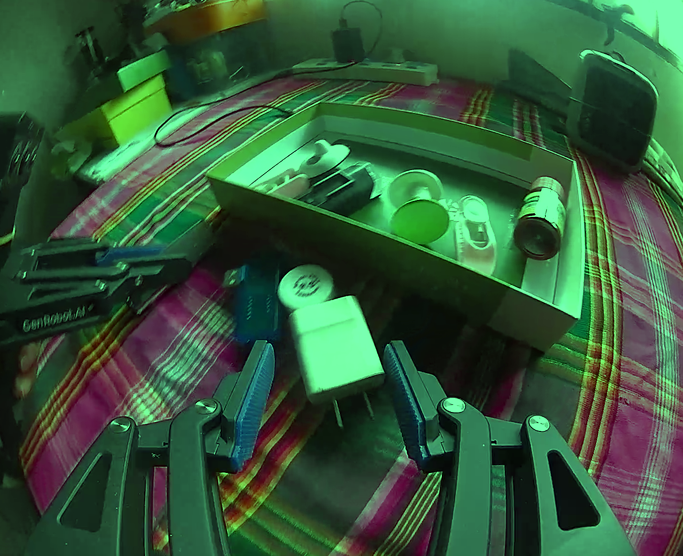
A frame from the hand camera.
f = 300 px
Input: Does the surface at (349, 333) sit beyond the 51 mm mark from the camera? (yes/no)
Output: yes
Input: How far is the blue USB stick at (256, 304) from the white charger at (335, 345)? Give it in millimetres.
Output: roughly 49 mm
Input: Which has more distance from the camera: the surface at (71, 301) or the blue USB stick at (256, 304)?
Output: The blue USB stick at (256, 304) is the farther one.
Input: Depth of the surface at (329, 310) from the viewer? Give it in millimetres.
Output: Maybe 131 mm.
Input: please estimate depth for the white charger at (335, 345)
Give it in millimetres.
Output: Estimated at 121 mm.
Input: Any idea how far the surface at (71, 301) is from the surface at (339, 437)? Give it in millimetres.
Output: Best guess: 131 mm.
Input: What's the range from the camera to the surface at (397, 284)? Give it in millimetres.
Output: 158 mm from the camera.
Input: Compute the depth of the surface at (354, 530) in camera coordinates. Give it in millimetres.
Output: It's roughly 88 mm from the lens.
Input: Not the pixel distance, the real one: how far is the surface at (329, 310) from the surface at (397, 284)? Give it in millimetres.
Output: Just about 45 mm.
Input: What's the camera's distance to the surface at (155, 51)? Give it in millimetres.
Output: Roughly 410 mm.
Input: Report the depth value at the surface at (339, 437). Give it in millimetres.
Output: That's 115 mm.
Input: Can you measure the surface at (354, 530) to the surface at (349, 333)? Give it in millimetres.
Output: Around 85 mm.
